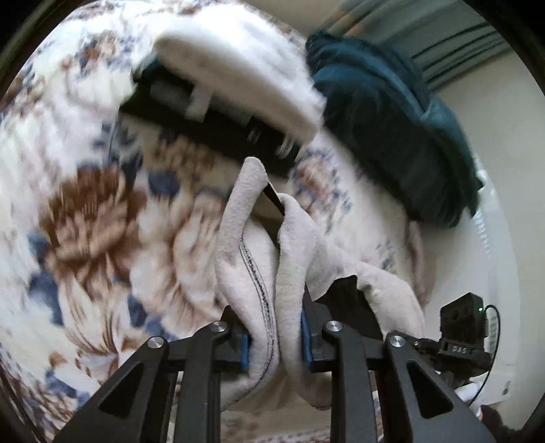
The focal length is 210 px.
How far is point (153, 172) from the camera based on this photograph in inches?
8.96

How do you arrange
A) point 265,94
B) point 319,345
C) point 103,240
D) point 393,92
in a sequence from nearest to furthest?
point 319,345, point 103,240, point 265,94, point 393,92

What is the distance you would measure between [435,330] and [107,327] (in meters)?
0.963

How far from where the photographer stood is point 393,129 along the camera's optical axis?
450 millimetres

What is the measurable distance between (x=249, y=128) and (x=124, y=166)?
0.622 feet

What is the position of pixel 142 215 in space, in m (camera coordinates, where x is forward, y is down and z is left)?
(0.207, -0.017, 0.152)

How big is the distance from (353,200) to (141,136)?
0.460 meters

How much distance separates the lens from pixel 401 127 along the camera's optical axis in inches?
17.23

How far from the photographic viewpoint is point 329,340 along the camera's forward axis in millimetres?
71

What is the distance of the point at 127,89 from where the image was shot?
0.217 metres

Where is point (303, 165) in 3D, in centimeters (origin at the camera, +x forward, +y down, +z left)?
(41.4, -13.4, -6.1)

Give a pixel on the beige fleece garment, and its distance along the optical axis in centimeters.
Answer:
[252, 258], 9.8 centimeters

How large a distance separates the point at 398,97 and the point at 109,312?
71.5 cm

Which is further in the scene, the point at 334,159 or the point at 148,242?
the point at 334,159

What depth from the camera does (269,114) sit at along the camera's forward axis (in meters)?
0.263

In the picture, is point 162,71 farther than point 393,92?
No

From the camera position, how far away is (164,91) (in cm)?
20.8

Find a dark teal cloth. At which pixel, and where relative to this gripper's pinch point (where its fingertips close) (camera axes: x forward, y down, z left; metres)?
(391, 136), offset (0.334, -0.293, -0.324)

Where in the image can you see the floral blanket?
[91, 218]

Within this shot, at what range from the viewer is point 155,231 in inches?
8.38
